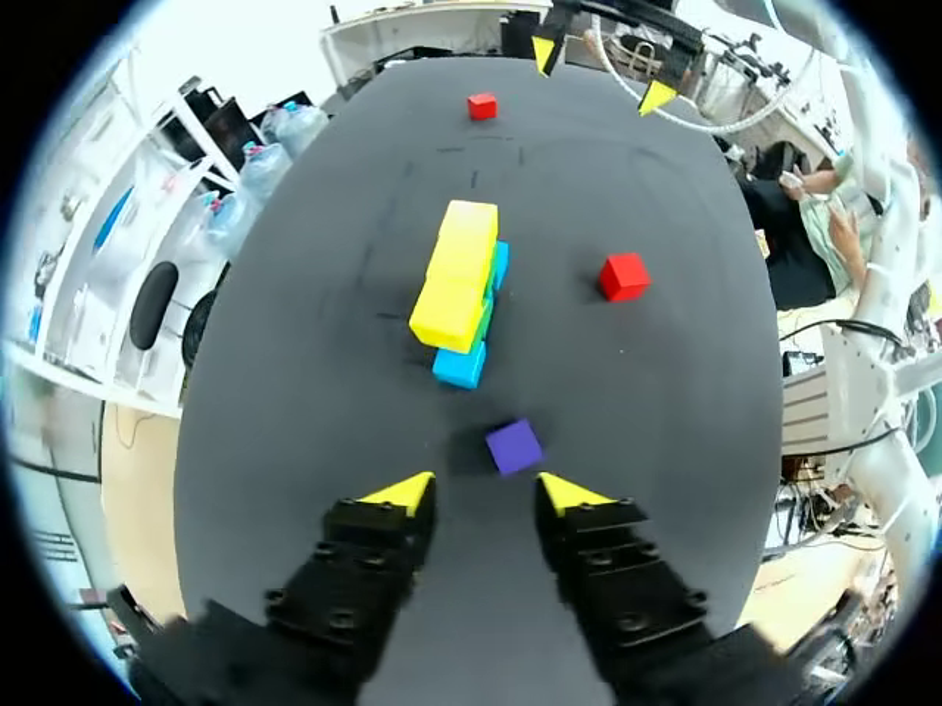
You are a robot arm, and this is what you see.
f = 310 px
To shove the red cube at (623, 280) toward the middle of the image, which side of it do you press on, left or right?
right
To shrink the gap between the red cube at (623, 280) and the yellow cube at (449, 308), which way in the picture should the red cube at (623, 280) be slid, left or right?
left
